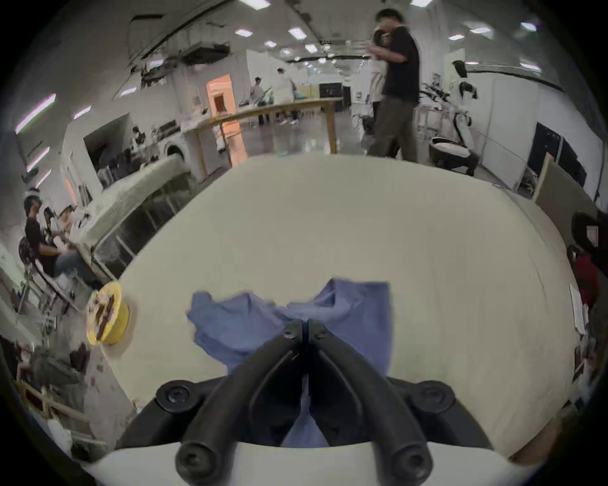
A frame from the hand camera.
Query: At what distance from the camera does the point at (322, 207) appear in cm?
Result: 51.9
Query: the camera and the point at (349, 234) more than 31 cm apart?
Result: yes
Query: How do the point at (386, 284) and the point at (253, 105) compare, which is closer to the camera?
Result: point at (386, 284)
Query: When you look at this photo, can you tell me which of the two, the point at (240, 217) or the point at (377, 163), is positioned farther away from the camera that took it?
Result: point at (377, 163)
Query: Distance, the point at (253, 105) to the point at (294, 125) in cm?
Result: 374.8
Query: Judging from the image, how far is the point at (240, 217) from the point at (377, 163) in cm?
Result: 66.2
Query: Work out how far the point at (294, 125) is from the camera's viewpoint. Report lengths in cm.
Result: 464.4
